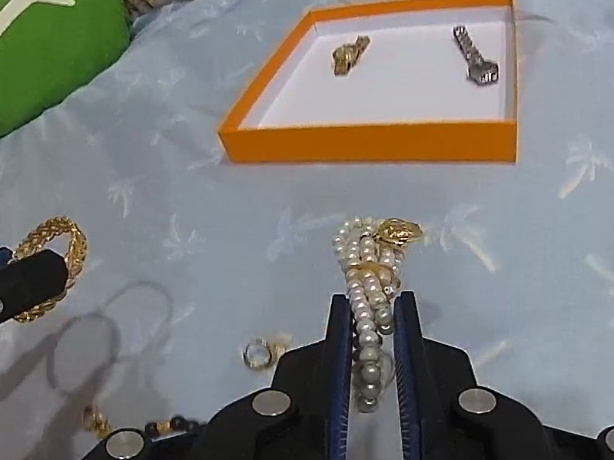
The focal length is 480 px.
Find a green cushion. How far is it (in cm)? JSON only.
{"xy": [35, 32], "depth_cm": 53.0}
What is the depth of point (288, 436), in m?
0.069
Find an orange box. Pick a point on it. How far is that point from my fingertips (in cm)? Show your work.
Where the fingertips would meet: pixel (378, 325), depth ≈ 12.9 cm
Orange box: pixel (407, 105), depth ≈ 35.4 cm
Ahead = object depth − fingertip depth = 35.4 − 12.9 = 22.5 cm
Right of the fingertips ≈ 2.4 cm
Down from the fingertips ≈ -10.3 cm
Distance = √(ahead² + right² + down²) = √(22.5² + 2.4² + (-10.3)²) = 24.9 cm
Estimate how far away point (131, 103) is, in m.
0.471
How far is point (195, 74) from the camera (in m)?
0.466
